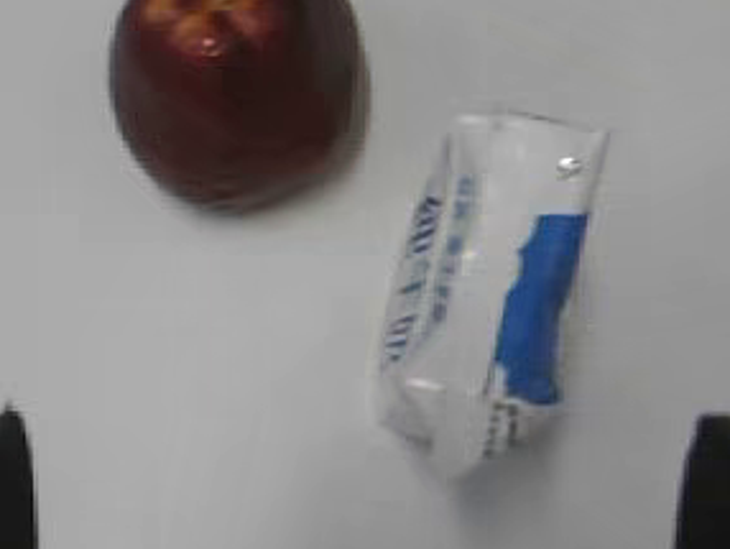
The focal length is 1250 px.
**Question:** camera to pixel (402,14) distance pls
Measure in inches. Round it. Leave out the unit.
**Answer:** 15

**Question:** Give me the depth of pixel (501,60). Measure in inches. Round it. Leave out the unit.
**Answer:** 15

**Question:** Estimate the camera's range to pixel (19,266). Measure in inches. Round it. Leave out the unit.
**Answer:** 14

**Question:** Could you work out the distance between pixel (402,14) and pixel (366,386) (inches)? Round it. Leave out the unit.
**Answer:** 4

**Question:** How much distance lies between pixel (440,197) and pixel (501,60), point to point (inches)? Round it. Leave out the unit.
**Answer:** 5

**Question:** Which of the two, pixel (366,386) or pixel (440,197), is further from the camera?
**Answer:** pixel (366,386)

